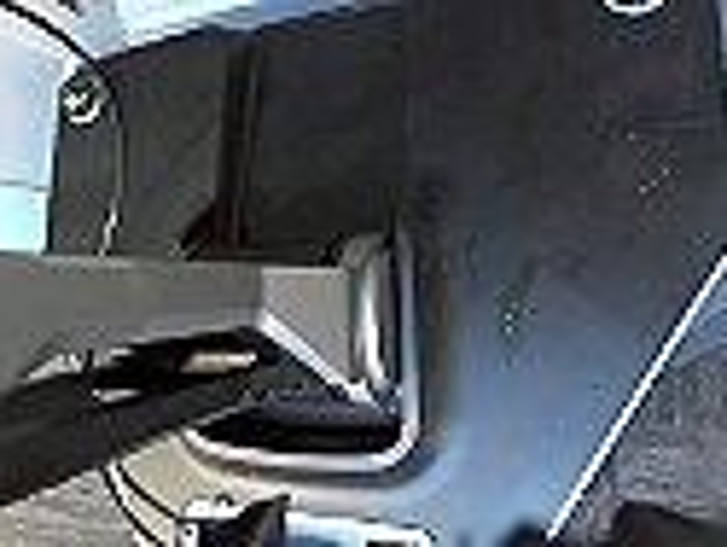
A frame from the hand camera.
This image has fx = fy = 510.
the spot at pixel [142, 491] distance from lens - 46 cm.
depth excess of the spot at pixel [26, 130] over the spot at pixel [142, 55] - 10 cm.
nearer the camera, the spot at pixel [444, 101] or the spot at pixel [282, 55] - The spot at pixel [444, 101].
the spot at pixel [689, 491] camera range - 58 cm.
